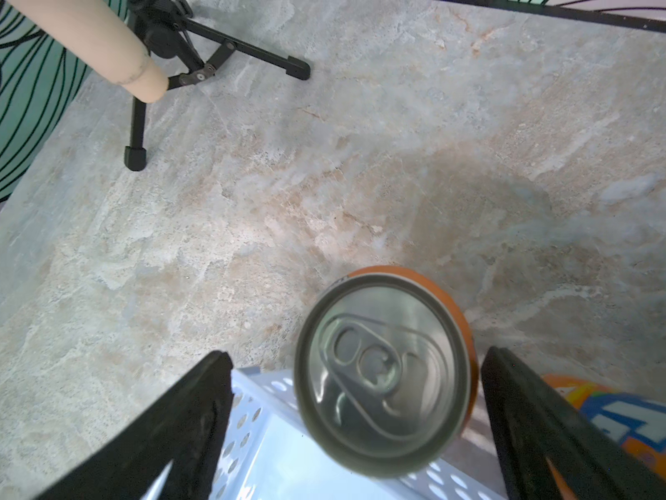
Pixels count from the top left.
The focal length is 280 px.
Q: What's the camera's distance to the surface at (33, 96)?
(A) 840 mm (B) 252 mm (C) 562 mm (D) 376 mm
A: D
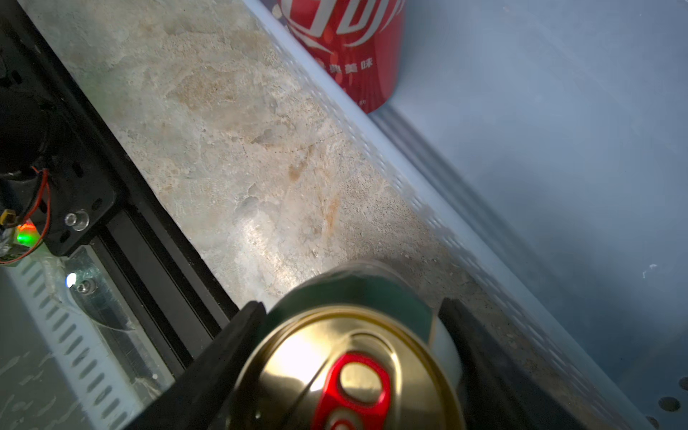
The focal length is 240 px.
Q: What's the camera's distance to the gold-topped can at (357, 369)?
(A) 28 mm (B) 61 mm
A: B
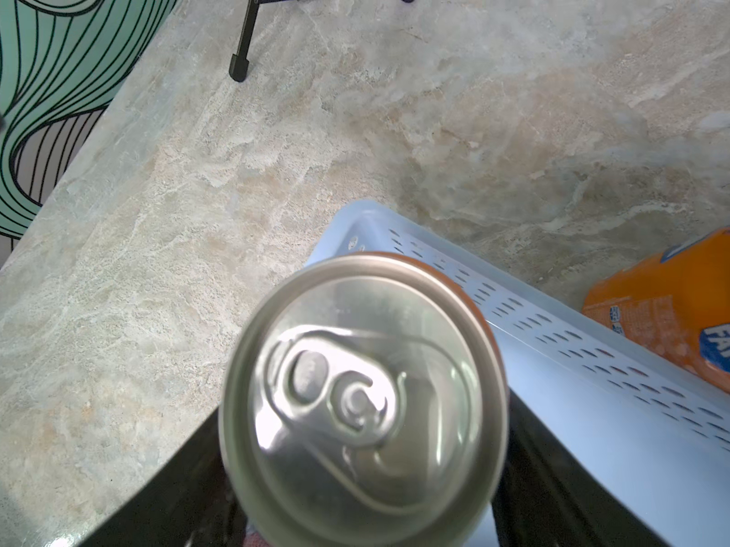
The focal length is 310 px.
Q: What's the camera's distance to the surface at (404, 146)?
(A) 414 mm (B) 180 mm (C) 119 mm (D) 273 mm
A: D
